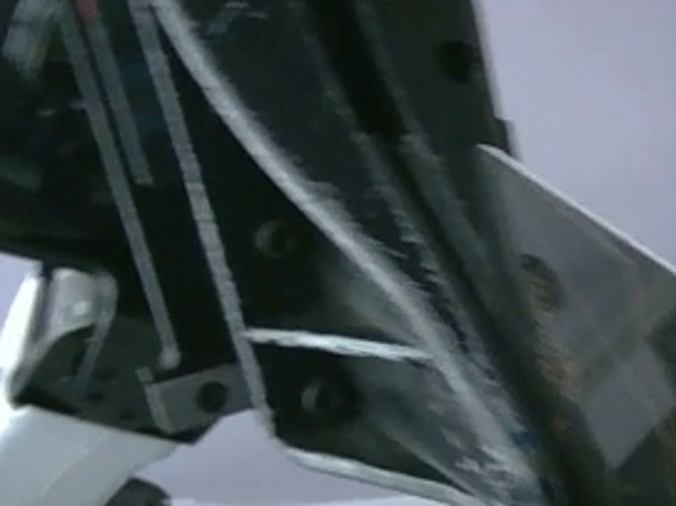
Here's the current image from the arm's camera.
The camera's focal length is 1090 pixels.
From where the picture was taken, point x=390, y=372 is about 7.2 inches away.
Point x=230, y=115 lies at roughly 7.0 inches from the camera.
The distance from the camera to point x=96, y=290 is 12.8 inches.
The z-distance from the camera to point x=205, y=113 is 7.8 inches.
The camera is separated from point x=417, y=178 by 6.8 inches.
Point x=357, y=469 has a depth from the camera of 7.4 inches.
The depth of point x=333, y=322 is 7.6 inches.
